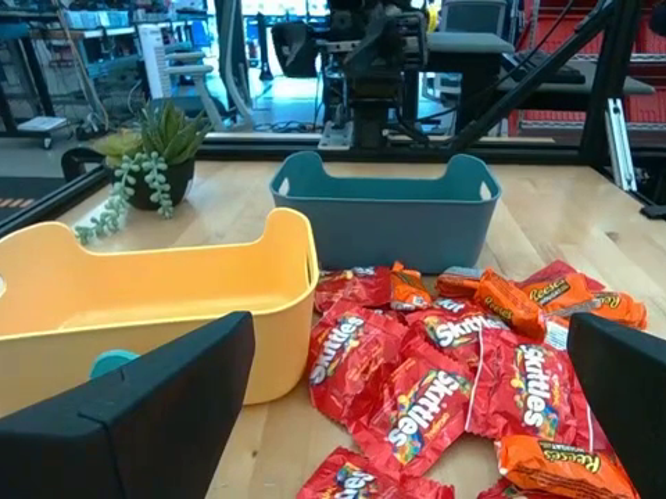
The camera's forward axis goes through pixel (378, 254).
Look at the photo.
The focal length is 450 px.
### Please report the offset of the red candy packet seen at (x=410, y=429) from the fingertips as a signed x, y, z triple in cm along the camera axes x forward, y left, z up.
14.3, -0.8, -7.9

